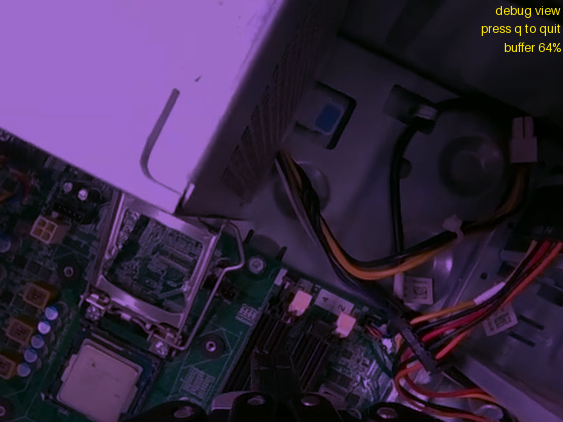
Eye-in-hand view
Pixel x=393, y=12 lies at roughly 6.9 inches from the camera.
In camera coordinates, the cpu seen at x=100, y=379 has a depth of 7.6 inches.
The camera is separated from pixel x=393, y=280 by 8.2 inches.
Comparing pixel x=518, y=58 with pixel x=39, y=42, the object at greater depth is pixel x=518, y=58.
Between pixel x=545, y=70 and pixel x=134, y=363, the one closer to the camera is pixel x=545, y=70.
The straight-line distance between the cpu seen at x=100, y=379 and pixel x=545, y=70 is 8.6 inches.
